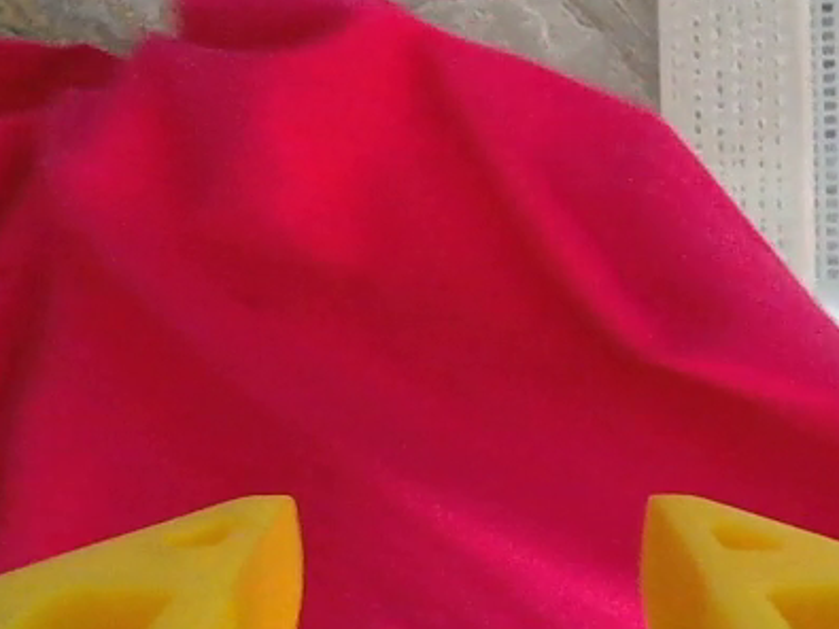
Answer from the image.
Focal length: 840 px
Question: Suppose the cloth seen at [20, 338] gets bumped rightward in the photo. Does that move it toward the centre?
A) yes
B) no
Answer: A

Question: Which direction, right or left, would you tug the cloth seen at [20, 338] to get it farther from the middle of the image?
A) right
B) left
Answer: B

